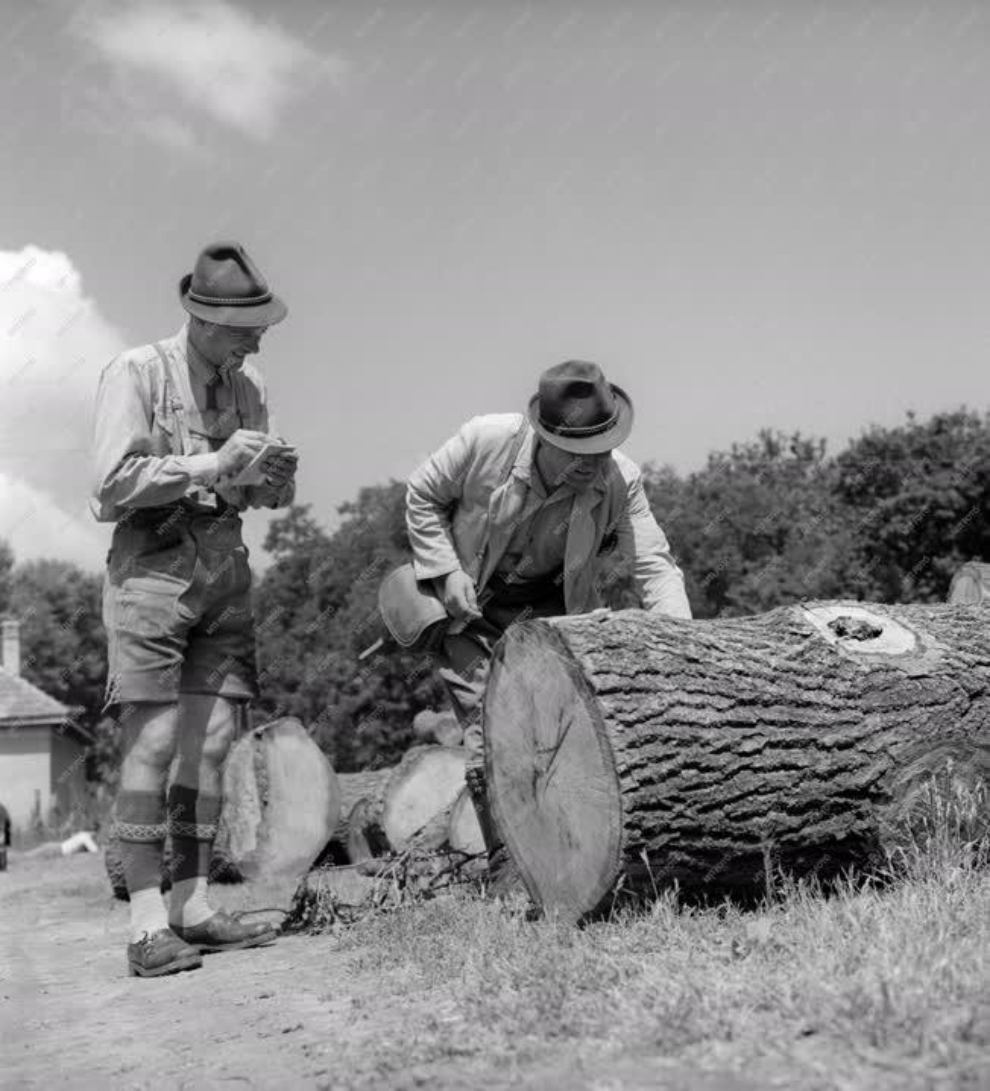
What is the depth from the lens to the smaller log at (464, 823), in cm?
712.9
